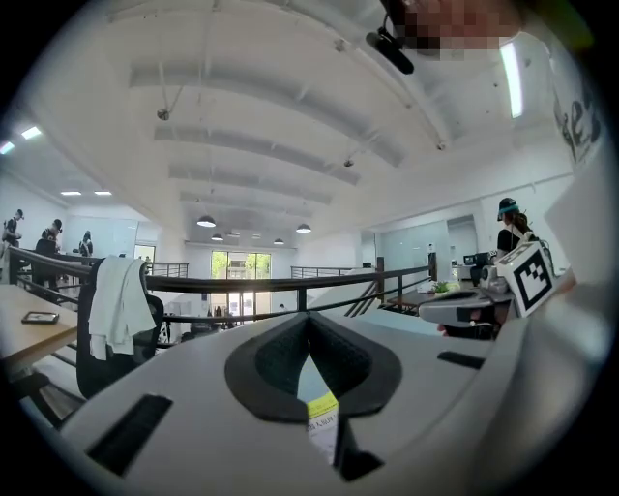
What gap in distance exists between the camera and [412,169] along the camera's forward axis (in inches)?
117.36

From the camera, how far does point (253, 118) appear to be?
216.6 centimetres

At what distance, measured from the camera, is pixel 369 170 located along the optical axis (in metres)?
3.714

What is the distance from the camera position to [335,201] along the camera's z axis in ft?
17.014

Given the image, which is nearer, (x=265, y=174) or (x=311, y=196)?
(x=265, y=174)

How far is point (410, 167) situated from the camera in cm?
303.3

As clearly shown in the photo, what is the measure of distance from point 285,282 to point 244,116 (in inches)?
120.18

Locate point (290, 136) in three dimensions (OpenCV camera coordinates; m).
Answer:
(-0.375, -2.299, 2.701)

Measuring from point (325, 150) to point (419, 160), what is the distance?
240.7 cm

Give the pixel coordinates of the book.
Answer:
[322, 418]

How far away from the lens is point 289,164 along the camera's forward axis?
11.558ft

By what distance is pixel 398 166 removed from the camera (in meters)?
3.222

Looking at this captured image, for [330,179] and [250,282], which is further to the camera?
[330,179]

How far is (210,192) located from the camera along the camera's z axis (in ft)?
12.977

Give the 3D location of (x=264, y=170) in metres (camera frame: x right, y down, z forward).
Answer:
(-1.207, -2.008, 3.710)

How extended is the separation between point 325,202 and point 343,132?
3.003m

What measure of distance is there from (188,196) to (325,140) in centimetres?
447.9
